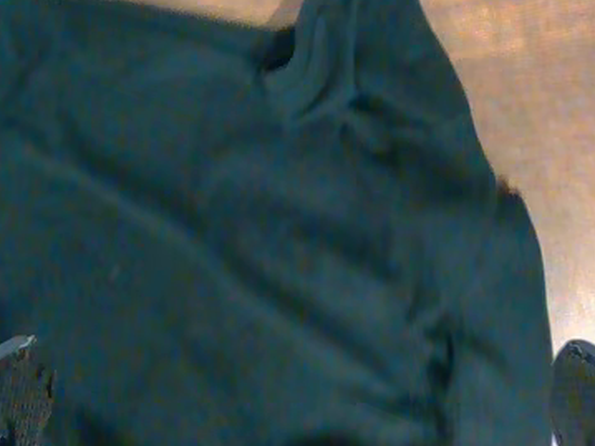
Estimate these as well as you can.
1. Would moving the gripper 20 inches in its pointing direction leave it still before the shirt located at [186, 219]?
nope
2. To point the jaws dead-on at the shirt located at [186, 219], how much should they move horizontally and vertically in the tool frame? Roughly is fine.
It's 4 inches left and 6 inches down in the gripper's frame.
